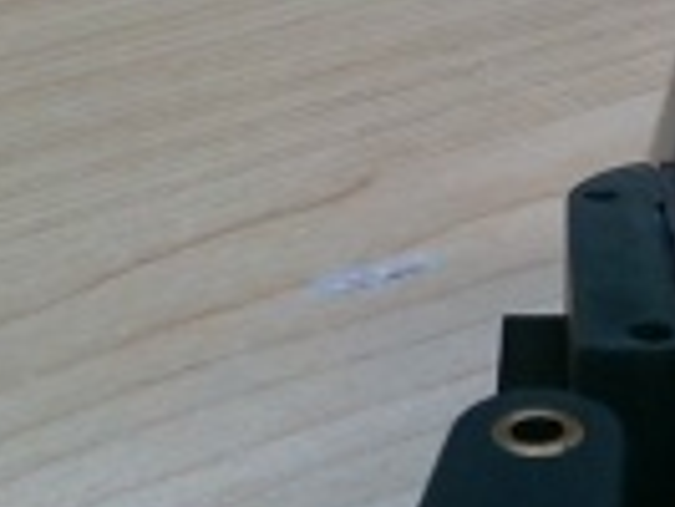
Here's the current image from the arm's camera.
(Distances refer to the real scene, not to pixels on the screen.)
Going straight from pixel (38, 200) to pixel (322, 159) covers 4 cm.
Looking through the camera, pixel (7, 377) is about 16 cm away.
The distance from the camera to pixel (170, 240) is 18 cm.
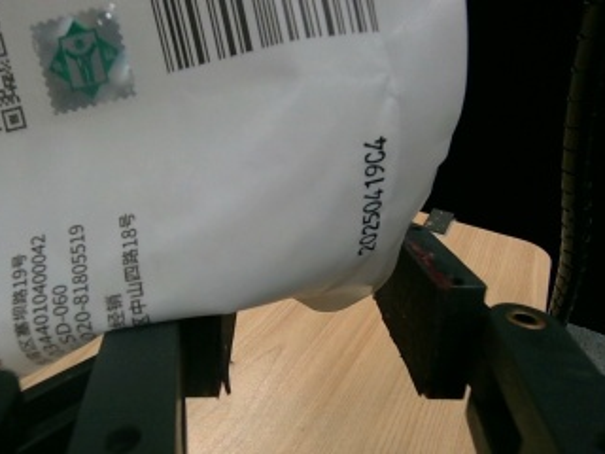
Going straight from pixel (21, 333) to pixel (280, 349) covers 19 cm.
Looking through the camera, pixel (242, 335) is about 25 cm away.
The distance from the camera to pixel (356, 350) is 25 cm.
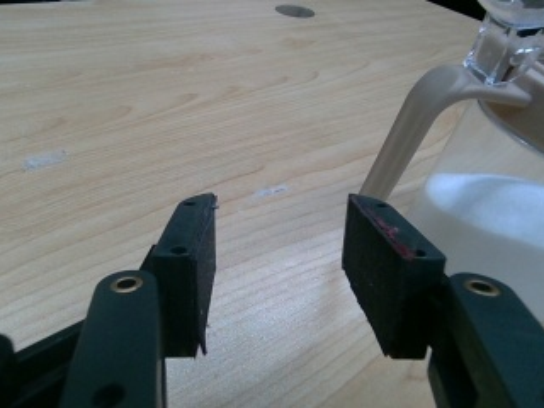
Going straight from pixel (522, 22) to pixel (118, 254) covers 16 cm.
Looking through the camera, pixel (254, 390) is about 13 cm away.
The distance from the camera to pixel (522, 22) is 11 cm.
